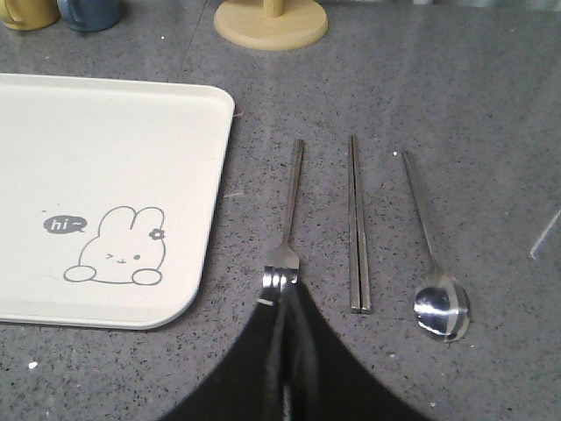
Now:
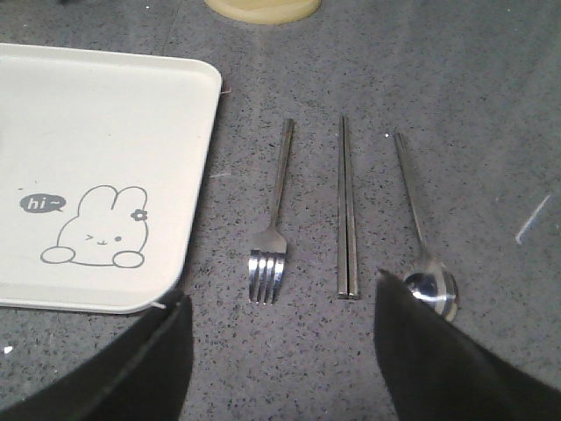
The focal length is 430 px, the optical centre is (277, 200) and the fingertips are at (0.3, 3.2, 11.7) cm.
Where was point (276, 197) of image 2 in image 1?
[288, 214]
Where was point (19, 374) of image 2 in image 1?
[44, 388]
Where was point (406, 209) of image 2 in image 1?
[416, 224]
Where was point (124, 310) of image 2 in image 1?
[144, 325]
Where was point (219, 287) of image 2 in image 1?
[234, 302]
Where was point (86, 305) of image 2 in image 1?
[107, 322]
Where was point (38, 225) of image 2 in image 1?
[60, 246]
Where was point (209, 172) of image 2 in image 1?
[224, 192]
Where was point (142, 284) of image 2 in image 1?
[160, 301]
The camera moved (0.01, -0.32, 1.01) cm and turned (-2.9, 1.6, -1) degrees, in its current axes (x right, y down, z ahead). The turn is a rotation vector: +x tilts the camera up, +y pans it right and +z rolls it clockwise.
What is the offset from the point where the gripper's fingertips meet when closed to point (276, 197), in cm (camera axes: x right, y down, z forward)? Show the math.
Same point in image 1: (288, 214)
Lens distortion: small
Without the rotation = (288, 214) rotated by (2.9, -1.6, 1) degrees = (276, 192)
Parallax in y = 192 - 197 = -5 px, too small to triangulate
Estimated depth ≈ 33.7 cm
Right of the camera = (x - centre x) * depth / focal length = (276 - 277) * 33.7 / 430 = -0.1 cm
Down from the camera = (y - centre y) * depth / focal length = (197 - 200) * 33.7 / 430 = -0.2 cm
Offset = (right, down, depth) - fingertips = (-0.1, -0.2, 33.7) - (0.3, 3.2, 11.7) = (-0.4, -3.4, 22.0) cm
Between the fingers? no
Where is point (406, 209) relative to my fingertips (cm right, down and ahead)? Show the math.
Same point in image 1: (416, 224)
Lens distortion: small
Without the rotation = (416, 224) rotated by (2.9, -1.6, 1) degrees = (402, 204)
Parallax in y = 204 - 209 = -5 px, too small to triangulate
Estimated depth ≈ 33.9 cm
Right of the camera = (x - centre x) * depth / focal length = (406 - 277) * 33.9 / 430 = 10.2 cm
Down from the camera = (y - centre y) * depth / focal length = (209 - 200) * 33.9 / 430 = 0.7 cm
Offset = (right, down, depth) - fingertips = (10.2, 0.7, 33.9) - (0.3, 3.2, 11.7) = (9.9, -2.5, 22.2) cm
Between the fingers? no
